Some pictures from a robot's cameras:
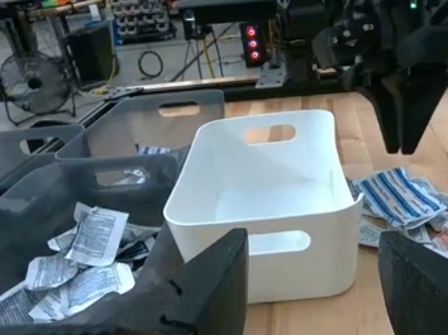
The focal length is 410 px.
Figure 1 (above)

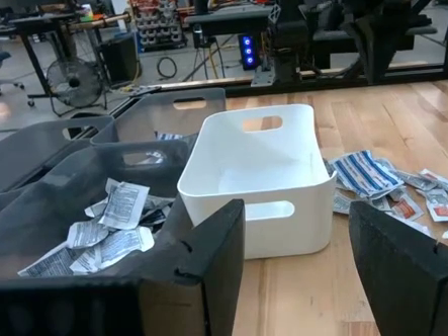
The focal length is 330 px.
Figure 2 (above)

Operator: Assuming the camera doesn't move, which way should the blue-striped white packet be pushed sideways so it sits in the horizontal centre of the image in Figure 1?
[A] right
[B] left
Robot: B
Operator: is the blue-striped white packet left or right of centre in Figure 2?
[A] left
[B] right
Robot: B
